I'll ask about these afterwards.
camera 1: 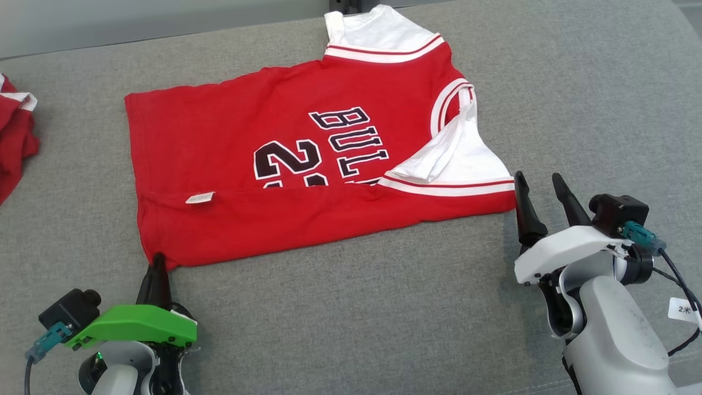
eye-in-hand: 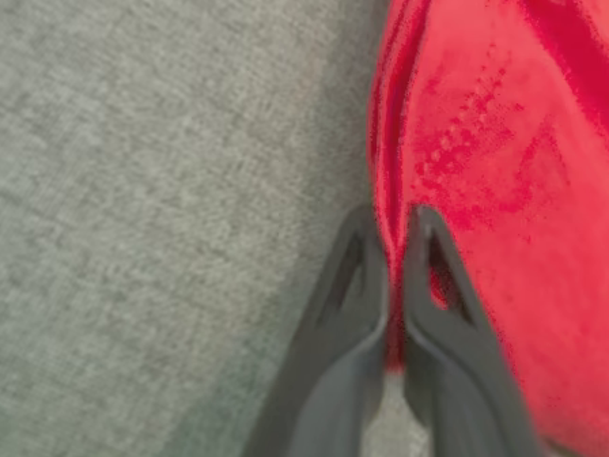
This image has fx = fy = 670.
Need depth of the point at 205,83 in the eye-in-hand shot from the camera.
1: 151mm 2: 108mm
2
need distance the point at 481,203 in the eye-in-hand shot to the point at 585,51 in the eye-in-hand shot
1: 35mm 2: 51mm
2
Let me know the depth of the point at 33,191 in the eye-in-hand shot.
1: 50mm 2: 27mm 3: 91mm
3
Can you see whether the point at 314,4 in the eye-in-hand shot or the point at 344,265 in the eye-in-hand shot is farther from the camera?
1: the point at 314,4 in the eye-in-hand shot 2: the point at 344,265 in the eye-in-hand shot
1
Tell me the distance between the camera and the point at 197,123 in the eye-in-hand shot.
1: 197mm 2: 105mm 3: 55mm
2
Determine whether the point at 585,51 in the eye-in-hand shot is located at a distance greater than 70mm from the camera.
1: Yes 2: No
1
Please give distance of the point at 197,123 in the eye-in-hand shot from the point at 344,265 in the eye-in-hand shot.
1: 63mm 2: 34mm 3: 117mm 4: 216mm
2
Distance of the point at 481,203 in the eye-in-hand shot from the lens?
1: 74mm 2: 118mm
2
